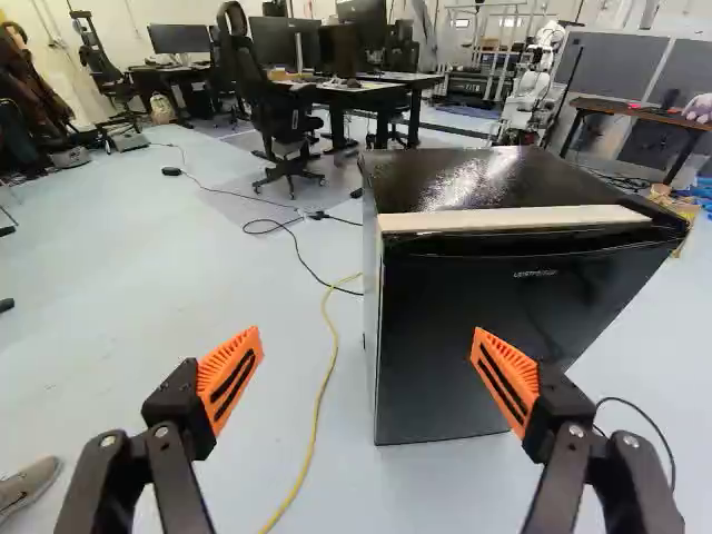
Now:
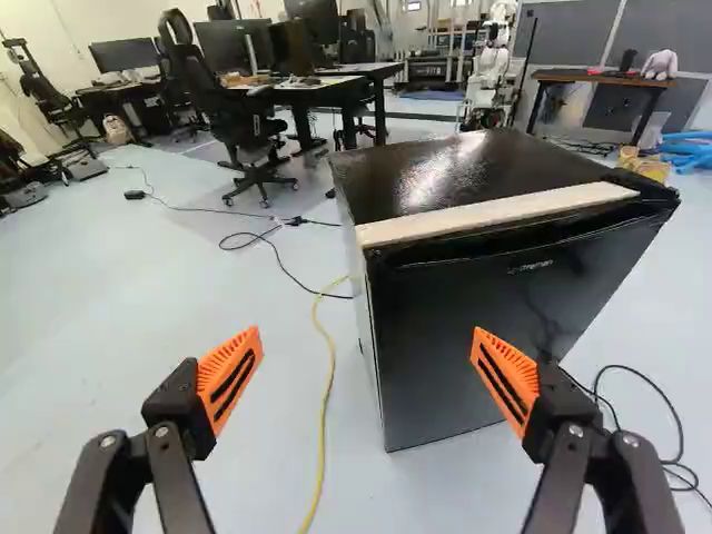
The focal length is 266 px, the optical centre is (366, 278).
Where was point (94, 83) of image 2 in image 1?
[147, 62]
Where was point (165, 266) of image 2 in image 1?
[190, 241]
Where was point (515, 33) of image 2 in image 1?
[559, 60]
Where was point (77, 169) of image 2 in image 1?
[120, 140]
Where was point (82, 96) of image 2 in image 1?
[134, 72]
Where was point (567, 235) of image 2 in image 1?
[576, 249]
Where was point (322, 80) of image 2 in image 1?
[362, 84]
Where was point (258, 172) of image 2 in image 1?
[289, 165]
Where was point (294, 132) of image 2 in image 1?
[328, 131]
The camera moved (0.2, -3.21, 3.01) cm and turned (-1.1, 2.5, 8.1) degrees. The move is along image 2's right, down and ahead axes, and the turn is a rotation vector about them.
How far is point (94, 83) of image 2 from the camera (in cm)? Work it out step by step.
Match in image 1: (147, 62)
Lens distortion: too large to triangulate
Depth by eye ≈ 370.5 cm
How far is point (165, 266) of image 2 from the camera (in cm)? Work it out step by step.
Match in image 1: (190, 241)
Lens distortion: small
Corrected for the turn = (190, 241) rotated by (1.1, -2.5, -8.1) degrees = (168, 261)
Disparity in y = 261 - 266 = -5 px, too small to triangulate
Depth by eye ≈ 167.3 cm
